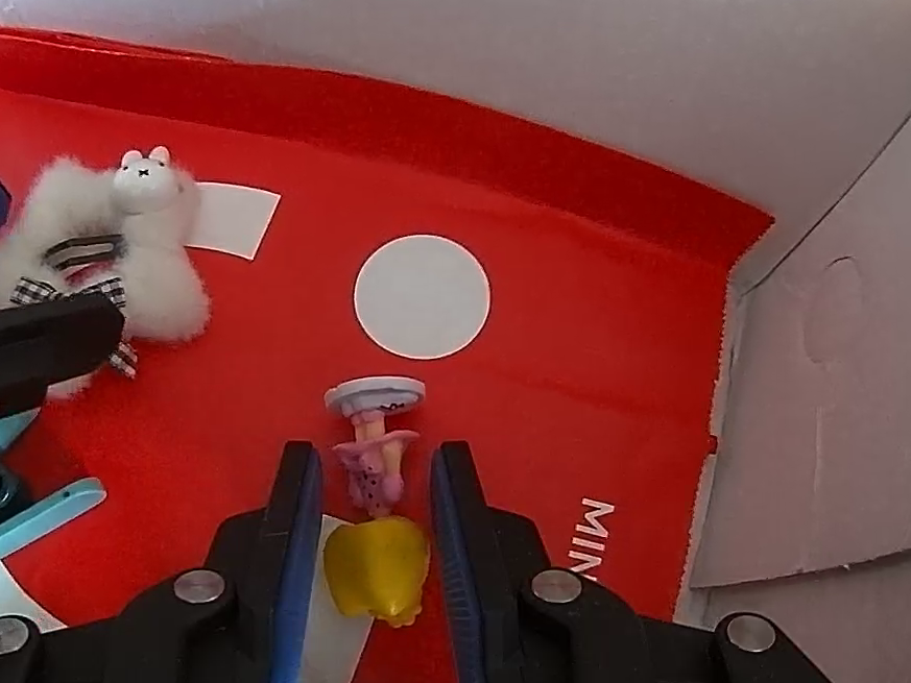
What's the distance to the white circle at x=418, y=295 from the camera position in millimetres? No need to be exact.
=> roughly 153 mm
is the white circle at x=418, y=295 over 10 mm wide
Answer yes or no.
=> yes
